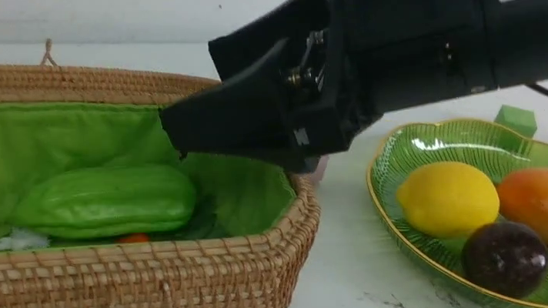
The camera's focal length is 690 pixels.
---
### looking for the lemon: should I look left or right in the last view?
right

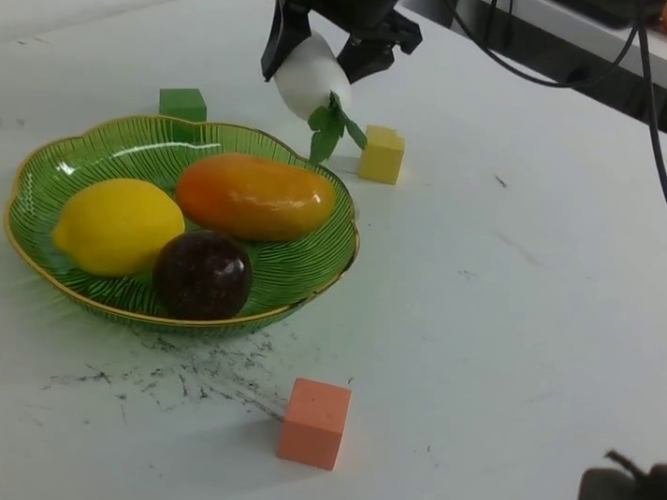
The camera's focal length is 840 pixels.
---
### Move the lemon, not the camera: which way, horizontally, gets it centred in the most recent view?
right

